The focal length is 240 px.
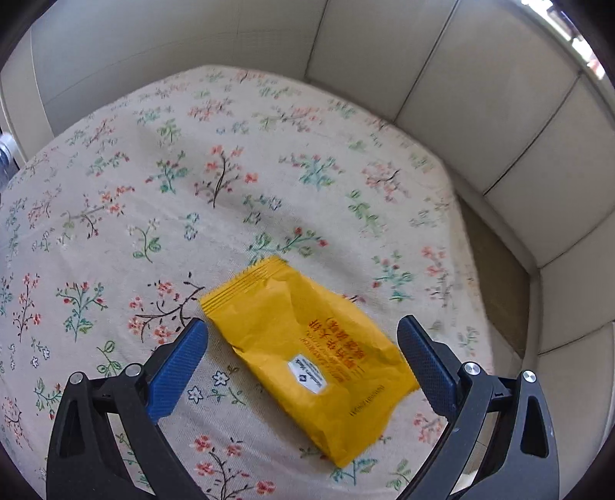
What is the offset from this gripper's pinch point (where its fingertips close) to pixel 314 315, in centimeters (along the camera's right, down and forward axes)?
(0.6, -0.2, 0.2)

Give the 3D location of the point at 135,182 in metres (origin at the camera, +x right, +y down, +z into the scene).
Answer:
(-0.142, -0.060, 0.158)

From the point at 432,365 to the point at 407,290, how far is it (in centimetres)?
9.7

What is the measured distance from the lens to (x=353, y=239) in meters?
0.17

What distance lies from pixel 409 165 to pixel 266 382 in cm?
25.3

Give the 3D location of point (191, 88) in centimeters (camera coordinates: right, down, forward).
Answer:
(-15.0, -22.4, 23.8)

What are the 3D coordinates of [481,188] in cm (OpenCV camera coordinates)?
(60.0, -22.1, 60.8)

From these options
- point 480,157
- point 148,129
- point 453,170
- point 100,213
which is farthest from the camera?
point 453,170

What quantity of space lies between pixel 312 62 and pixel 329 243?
878 millimetres

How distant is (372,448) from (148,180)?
0.840 ft

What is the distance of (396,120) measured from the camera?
668mm

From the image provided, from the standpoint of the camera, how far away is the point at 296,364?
117mm

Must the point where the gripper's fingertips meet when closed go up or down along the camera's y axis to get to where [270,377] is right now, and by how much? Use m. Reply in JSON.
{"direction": "down", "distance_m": 0.027}

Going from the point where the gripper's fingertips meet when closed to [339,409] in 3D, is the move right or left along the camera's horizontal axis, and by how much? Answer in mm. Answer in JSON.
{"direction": "right", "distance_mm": 18}

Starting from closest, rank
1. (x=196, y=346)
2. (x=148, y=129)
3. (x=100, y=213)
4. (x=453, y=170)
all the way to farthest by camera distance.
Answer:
1. (x=196, y=346)
2. (x=100, y=213)
3. (x=148, y=129)
4. (x=453, y=170)

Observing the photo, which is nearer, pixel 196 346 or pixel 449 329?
pixel 196 346

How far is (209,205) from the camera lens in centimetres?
16.3

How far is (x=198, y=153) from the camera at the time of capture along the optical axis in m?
0.18

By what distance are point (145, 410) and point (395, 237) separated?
0.19 meters

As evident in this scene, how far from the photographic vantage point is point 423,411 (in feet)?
0.39

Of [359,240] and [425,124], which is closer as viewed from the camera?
[359,240]

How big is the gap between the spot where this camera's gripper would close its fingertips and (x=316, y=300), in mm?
13

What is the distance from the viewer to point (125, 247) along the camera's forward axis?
13.3 cm

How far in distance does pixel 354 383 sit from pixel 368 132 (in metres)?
0.25

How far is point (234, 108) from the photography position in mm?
216

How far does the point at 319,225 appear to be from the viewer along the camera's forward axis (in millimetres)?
169

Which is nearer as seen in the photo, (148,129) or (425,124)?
(148,129)
